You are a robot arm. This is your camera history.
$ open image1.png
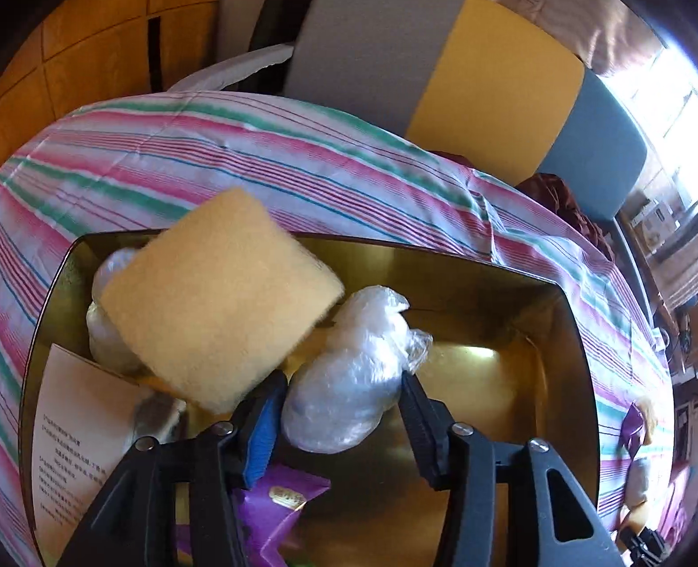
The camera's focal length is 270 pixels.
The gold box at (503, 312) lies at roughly 0.157 m from the camera.
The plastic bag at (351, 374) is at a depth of 0.094 m.
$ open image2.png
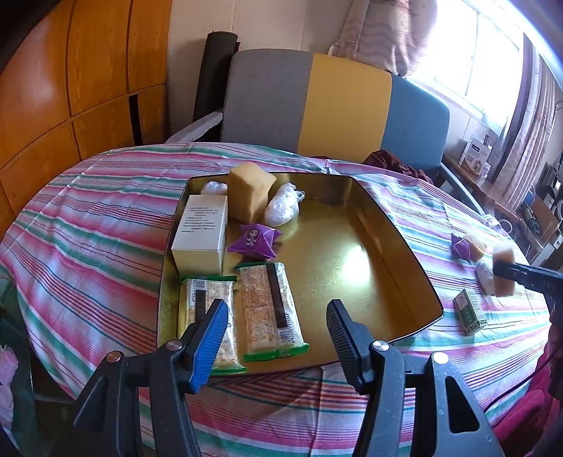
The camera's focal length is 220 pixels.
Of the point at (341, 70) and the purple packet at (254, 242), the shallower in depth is the purple packet at (254, 242).
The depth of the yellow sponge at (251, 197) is 0.273 m.
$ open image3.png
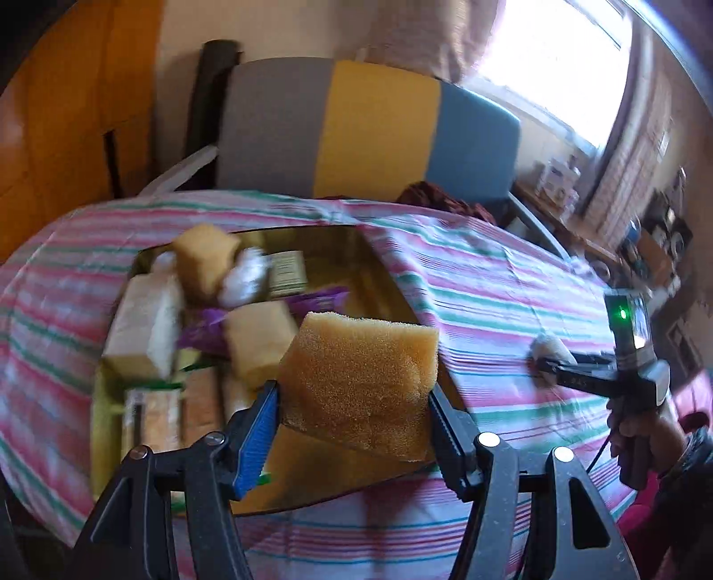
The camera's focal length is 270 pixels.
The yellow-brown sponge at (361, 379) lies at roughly 0.106 m from the camera.
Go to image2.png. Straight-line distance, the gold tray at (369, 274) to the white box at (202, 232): 0.218 m.
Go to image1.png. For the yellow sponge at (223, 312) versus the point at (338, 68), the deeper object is the point at (338, 68).
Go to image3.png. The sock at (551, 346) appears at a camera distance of 0.284 m.
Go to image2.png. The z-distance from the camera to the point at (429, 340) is 0.205 m.
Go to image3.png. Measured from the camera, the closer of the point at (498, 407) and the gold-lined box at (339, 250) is the point at (498, 407).
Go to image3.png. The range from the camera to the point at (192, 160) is 0.670 m.
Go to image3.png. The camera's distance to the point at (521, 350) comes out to 0.319 m.
